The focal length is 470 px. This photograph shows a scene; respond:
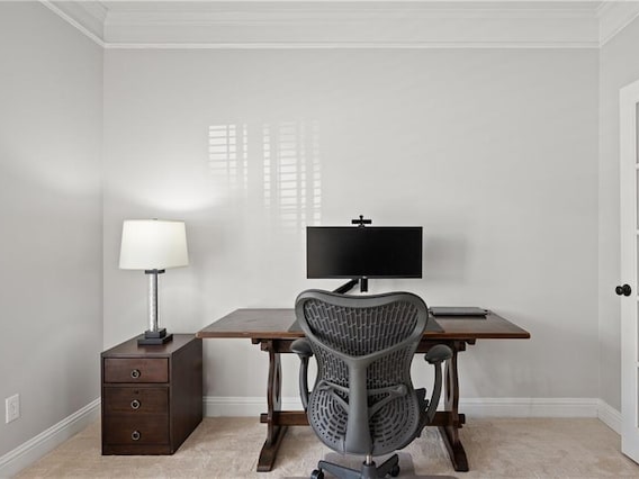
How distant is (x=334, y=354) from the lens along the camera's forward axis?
1.94 meters

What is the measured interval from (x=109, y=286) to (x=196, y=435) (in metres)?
1.20

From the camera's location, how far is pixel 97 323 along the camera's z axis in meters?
3.25

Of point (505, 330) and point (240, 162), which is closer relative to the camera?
point (505, 330)

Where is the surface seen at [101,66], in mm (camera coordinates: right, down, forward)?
(-1507, -1197, 3288)

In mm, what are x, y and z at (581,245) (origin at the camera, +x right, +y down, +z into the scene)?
(1768, 41, 3142)

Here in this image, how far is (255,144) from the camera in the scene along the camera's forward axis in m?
3.25

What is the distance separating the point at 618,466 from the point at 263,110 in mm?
2985

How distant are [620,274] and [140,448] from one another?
302 centimetres

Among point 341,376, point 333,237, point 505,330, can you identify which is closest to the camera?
point 341,376

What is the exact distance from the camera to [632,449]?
2.52 meters

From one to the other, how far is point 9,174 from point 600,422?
12.6 ft

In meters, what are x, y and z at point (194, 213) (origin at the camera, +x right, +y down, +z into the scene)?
(-0.87, -0.18, 3.27)

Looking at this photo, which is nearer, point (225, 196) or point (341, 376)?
point (341, 376)

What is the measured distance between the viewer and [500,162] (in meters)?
3.16

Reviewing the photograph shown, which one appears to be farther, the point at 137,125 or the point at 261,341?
the point at 137,125

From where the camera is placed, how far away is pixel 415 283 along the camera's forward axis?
10.4 feet

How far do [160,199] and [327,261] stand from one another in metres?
1.27

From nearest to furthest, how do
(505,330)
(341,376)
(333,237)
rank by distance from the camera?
(341,376), (505,330), (333,237)

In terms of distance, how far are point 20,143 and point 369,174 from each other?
205 cm

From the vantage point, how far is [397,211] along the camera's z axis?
10.5ft

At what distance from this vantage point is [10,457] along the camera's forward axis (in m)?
2.44

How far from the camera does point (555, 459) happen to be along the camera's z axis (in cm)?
256
